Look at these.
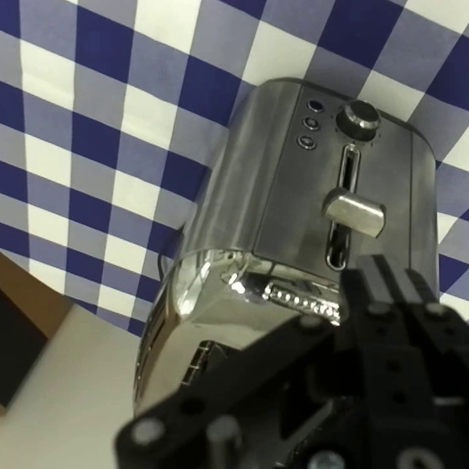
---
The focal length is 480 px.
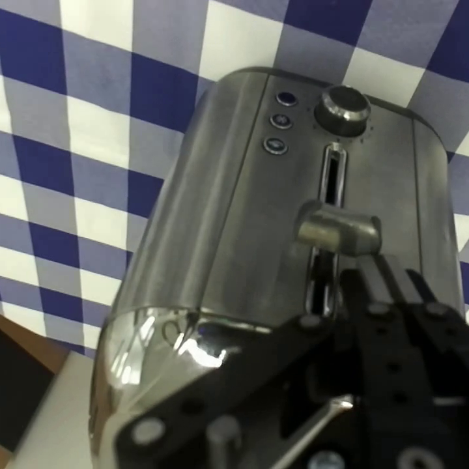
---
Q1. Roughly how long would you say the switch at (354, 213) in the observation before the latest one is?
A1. close to 3 centimetres

